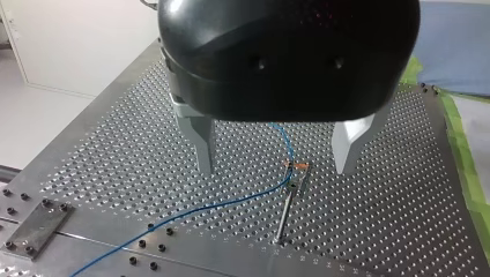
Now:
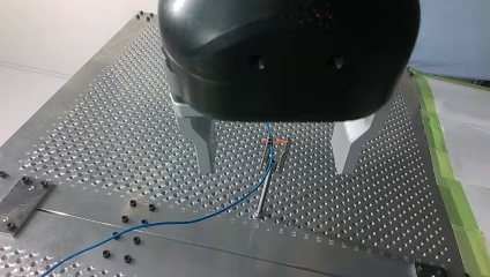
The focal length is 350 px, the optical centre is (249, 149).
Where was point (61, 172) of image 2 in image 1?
[81, 195]
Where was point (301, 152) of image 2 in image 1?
[322, 174]
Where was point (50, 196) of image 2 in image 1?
[69, 219]
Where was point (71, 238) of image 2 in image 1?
[88, 262]
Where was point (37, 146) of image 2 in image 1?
[58, 168]
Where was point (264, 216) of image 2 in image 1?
[284, 242]
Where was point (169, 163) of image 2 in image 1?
[187, 185]
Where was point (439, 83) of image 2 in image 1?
[466, 102]
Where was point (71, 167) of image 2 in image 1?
[90, 190]
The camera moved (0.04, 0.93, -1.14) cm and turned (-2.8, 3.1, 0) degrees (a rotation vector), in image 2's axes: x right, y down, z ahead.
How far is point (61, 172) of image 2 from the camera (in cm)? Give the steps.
Same point in image 1: (81, 195)
Lens distortion: small
Without the rotation = (81, 195) rotated by (2.8, -3.1, 0) degrees = (58, 179)
Shift in y = 179 - 172 = 7 px, too small to triangulate
Estimated depth ≈ 57.8 cm
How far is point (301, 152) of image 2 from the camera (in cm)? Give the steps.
Same point in image 1: (322, 174)
Lens distortion: small
Without the rotation = (322, 174) rotated by (2.8, -3.1, 0) degrees = (302, 157)
Shift in y = 157 - 152 = 5 px, too small to triangulate
Estimated depth ≈ 69.7 cm
